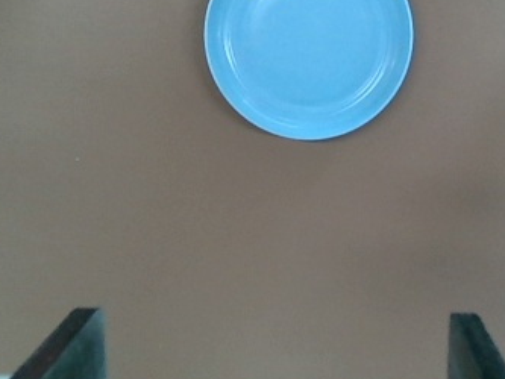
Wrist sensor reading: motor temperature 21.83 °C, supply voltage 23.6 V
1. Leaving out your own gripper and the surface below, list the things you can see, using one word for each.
Plate
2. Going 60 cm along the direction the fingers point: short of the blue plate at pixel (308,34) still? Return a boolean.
False
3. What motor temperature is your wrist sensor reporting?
21.83 °C
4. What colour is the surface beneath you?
Greyish brown
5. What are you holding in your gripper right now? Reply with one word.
Nothing
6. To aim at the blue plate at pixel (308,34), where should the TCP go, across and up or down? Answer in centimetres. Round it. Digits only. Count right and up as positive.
(0, 9)
